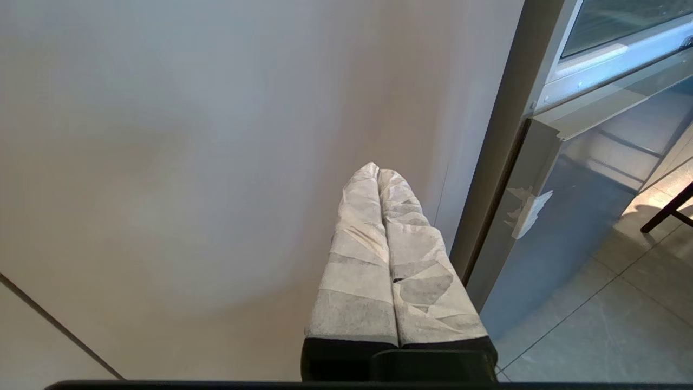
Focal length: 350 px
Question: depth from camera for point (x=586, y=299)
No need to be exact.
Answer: 114 centimeters.

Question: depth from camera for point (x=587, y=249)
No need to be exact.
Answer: 98 centimeters.

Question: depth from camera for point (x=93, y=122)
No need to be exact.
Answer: 22 centimeters.

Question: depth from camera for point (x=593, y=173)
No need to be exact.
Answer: 58 centimeters.

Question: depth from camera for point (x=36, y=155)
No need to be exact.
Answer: 22 centimeters.

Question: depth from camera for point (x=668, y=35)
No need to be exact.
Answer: 60 centimeters.

